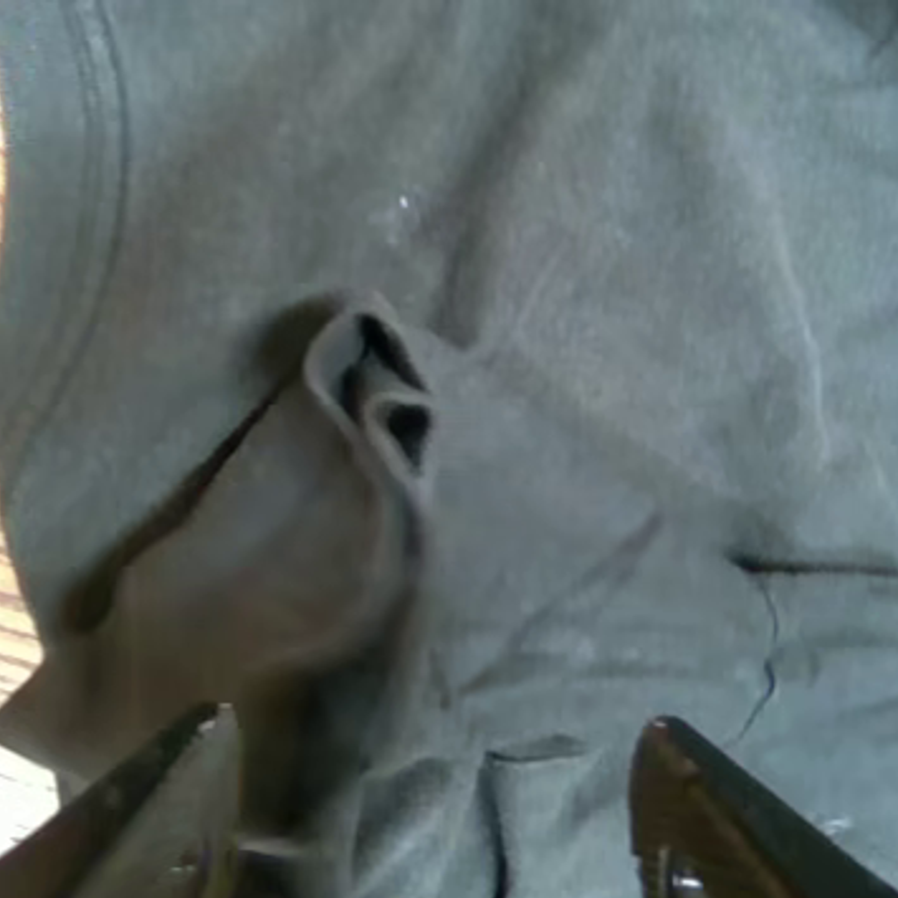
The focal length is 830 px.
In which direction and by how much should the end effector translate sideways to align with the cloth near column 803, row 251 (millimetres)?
Right by 93 mm
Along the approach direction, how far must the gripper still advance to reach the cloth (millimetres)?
142 mm
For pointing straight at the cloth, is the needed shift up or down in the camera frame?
Up
